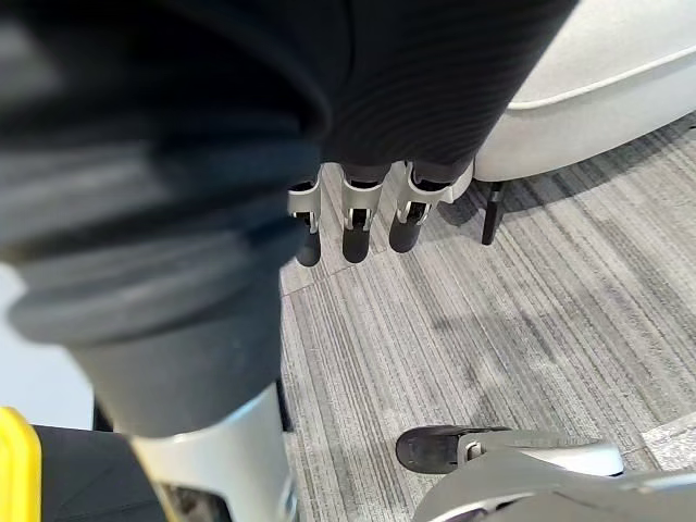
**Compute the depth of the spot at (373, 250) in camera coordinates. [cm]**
68 cm, roughly.

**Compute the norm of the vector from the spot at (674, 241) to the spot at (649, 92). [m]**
Roughly 0.29 m in a straight line.

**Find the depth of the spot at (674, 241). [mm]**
504 mm or so.

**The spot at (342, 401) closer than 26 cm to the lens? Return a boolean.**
False

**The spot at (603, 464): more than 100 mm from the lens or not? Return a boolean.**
True

